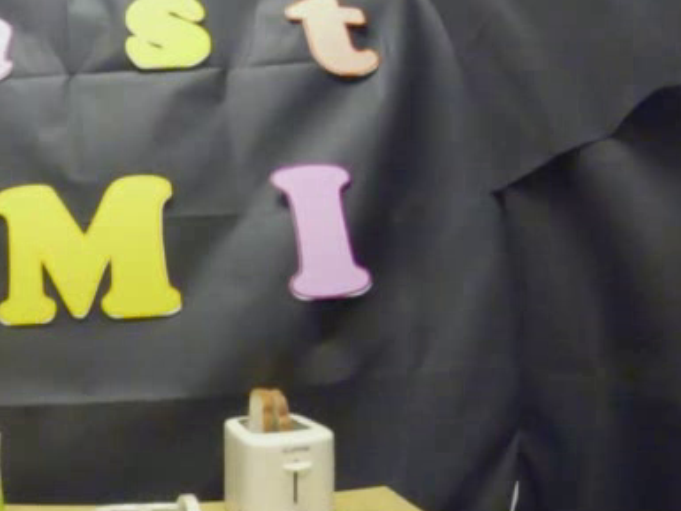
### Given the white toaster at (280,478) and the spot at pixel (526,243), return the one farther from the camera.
the spot at pixel (526,243)

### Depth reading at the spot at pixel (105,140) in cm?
~107.1 centimeters

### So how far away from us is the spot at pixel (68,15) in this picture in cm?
~111.6 centimeters

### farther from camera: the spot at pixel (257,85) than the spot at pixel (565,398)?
yep

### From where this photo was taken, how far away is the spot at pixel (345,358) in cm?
~112.4 centimeters

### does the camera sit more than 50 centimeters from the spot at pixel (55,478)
yep

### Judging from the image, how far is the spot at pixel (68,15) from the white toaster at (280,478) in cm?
~119.5 centimeters

